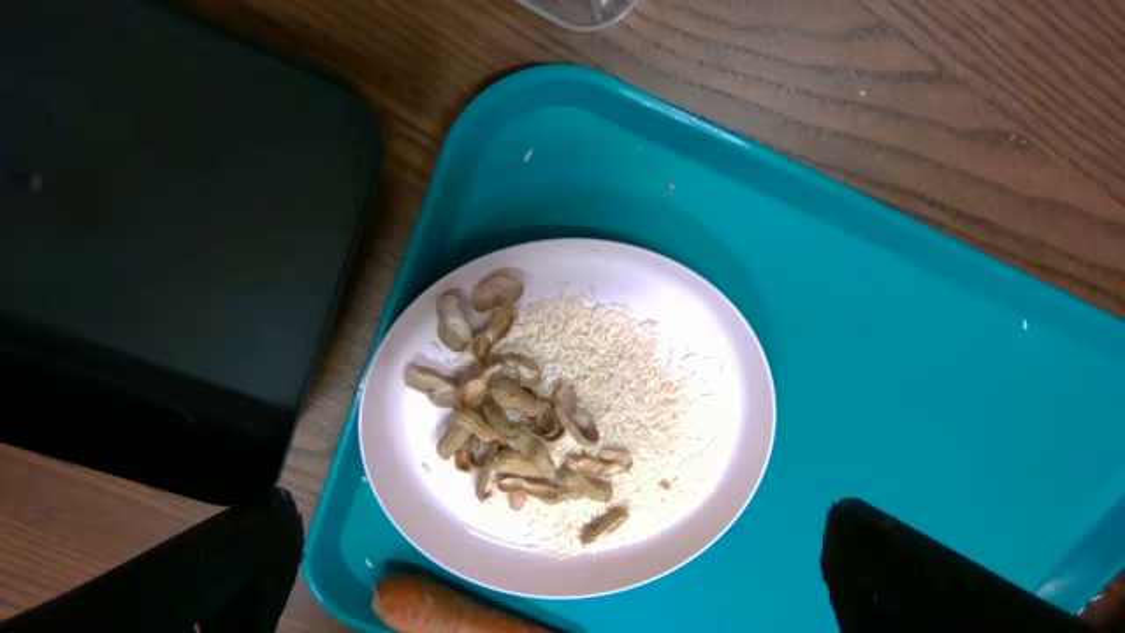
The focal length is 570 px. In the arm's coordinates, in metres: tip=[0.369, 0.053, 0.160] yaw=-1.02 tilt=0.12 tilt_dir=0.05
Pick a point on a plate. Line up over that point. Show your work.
Plate: at (619, 273)
Spot straight below the gripper: (542, 268)
Offset right in the picture ≈ 0.033 m
Offset up in the picture ≈ -0.002 m
Picture right, in the arm's axes = (cos(yaw), sin(yaw)) = (cos(-1.02), sin(-1.02)) = (0.523, -0.852)
Picture up, in the arm's axes = (-sin(yaw), cos(yaw)) = (0.852, 0.523)
Move = offset right × picture right + offset up × picture up = 0.033 × (0.523, -0.852) + (-0.002) × (0.852, 0.523) = (0.016, -0.029) m
Goal = tip + move = (0.369, 0.053) + (0.016, -0.029) = (0.385, 0.024) m
Length of the move = √(0.016² + (-0.029)²) = 0.033 m
Lined up before moving (within 0.02 m)? 0.033 ≥ 0.02, so no
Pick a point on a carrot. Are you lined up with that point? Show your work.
Carrot: at (419, 605)
Spot straight below the gripper: (542, 268)
Offset right in the picture ≈ -0.065 m
Offset up in the picture ≈ -0.176 m
Picture right, in the arm's axes = (cos(yaw), sin(yaw)) = (cos(-1.02), sin(-1.02)) = (0.523, -0.852)
Picture up, in the arm's axes = (-sin(yaw), cos(yaw)) = (0.852, 0.523)
Move = offset right × picture right + offset up × picture up = -0.065 × (0.523, -0.852) + (-0.176) × (0.852, 0.523) = (-0.184, -0.037) m
Goal = tip + move = (0.369, 0.053) + (-0.184, -0.037) = (0.185, 0.016) m
Length of the move = √((-0.184)² + (-0.037)²) = 0.188 m
Lined up (within 0.02 m)? 0.188 ≥ 0.02, so no
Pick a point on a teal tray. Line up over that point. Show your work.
Teal tray: at (946, 363)
Spot straight below the gripper: (542, 268)
Offset right in the picture ≈ 0.195 m
Offset up in the picture ≈ -0.049 m
Picture right, in the arm's axes = (cos(yaw), sin(yaw)) = (cos(-1.02), sin(-1.02)) = (0.523, -0.852)
Picture up, in the arm's axes = (-sin(yaw), cos(yaw)) = (0.852, 0.523)
Move = offset right × picture right + offset up × picture up = 0.195 × (0.523, -0.852) + (-0.049) × (0.852, 0.523) = (0.060, -0.192) m
Goal = tip + move = (0.369, 0.053) + (0.060, -0.192) = (0.429, -0.139) m
Length of the move = √(0.060² + (-0.192)²) = 0.201 m
Lined up before moving (within 0.02 m)? 0.201 ≥ 0.02, so no
